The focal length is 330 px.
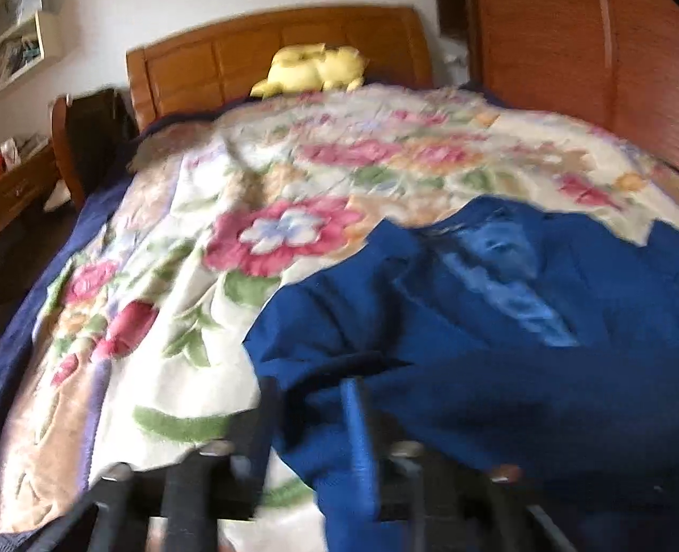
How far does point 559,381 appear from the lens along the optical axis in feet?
0.543

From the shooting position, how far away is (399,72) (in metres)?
1.388

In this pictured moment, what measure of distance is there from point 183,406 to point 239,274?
6.34 inches

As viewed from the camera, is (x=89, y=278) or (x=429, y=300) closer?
(x=429, y=300)

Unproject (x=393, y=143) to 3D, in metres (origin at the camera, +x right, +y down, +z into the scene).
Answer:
(0.122, -0.296, 0.686)

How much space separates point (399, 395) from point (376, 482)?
0.335ft

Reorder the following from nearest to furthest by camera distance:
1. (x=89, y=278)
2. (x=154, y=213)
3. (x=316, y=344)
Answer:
(x=316, y=344)
(x=89, y=278)
(x=154, y=213)

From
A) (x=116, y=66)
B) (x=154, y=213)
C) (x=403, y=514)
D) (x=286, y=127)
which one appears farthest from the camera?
(x=116, y=66)

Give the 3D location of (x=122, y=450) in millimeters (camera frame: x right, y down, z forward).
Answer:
(-162, 128, 180)

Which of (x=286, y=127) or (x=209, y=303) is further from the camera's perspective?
(x=286, y=127)

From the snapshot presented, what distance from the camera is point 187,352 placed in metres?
0.258

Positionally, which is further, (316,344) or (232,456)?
(316,344)

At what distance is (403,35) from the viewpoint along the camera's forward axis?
4.310 ft

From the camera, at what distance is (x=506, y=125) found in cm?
76.3

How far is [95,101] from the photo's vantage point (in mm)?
728

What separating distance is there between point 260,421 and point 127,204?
740mm

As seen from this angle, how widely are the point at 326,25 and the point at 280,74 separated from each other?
1.474 ft

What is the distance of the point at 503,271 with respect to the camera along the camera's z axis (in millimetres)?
285

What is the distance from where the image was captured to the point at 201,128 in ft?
3.294

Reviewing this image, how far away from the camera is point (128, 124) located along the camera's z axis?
3.791 feet

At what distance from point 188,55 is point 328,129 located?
0.901 meters

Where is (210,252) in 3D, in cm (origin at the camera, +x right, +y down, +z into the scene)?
(-15.4, -3.1, 37.2)

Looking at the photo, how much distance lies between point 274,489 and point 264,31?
161.7cm
